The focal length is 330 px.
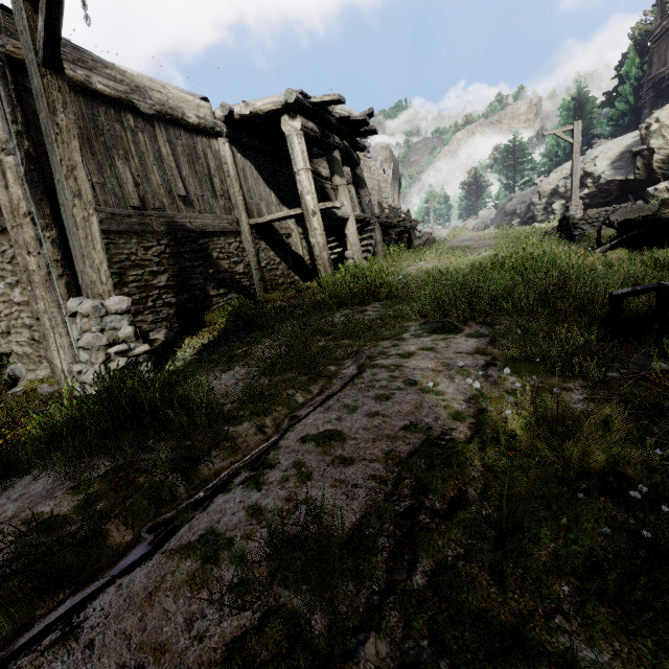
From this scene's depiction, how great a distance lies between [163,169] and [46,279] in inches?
145

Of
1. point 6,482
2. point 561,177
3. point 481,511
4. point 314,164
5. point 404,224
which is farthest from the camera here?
point 561,177

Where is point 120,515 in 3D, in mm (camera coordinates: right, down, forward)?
(-1278, 1084, 2000)

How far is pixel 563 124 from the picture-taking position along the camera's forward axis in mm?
39594

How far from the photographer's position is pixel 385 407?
8.68 ft

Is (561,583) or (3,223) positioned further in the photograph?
(3,223)

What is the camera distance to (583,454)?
1906 mm

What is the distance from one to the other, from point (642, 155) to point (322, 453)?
23194 millimetres

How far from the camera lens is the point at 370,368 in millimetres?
3469

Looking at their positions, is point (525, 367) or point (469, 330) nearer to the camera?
point (525, 367)

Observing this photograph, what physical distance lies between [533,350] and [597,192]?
22688 mm

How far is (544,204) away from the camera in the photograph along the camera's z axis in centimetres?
2497

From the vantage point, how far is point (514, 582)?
1287 mm

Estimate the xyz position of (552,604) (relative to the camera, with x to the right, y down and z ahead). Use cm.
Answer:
(76, 94, 116)

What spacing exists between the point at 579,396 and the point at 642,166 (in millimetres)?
21634

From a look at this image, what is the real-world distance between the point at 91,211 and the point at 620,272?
666 centimetres

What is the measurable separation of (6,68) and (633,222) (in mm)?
11987

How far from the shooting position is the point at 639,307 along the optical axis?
3.63 meters

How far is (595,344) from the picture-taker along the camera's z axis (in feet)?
10.1

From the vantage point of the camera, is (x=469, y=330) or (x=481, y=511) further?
(x=469, y=330)

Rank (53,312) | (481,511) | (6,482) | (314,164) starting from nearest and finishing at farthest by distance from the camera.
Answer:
(481,511), (6,482), (53,312), (314,164)

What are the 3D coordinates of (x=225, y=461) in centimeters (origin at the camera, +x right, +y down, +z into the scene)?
(-77, 89, 236)

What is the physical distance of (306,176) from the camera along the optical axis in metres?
8.30
